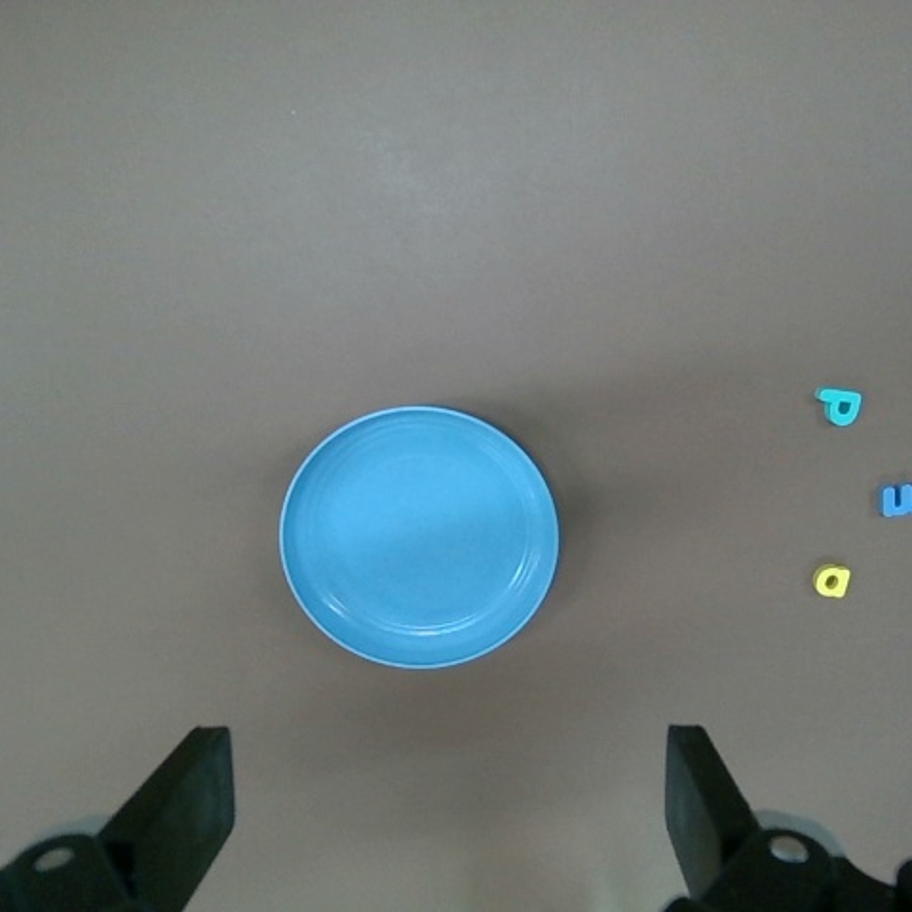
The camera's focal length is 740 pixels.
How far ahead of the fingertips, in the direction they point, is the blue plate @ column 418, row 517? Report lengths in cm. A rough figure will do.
38 cm ahead.
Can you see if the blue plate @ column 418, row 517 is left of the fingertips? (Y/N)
Y
